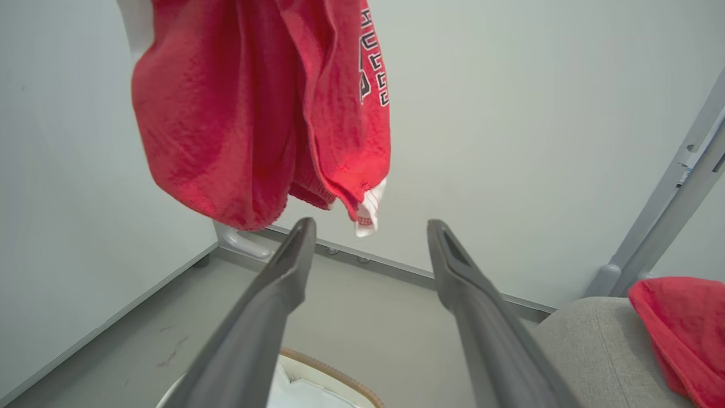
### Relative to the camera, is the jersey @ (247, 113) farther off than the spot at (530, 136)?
No

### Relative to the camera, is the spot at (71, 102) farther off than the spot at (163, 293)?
No

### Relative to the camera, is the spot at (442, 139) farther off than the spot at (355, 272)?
No

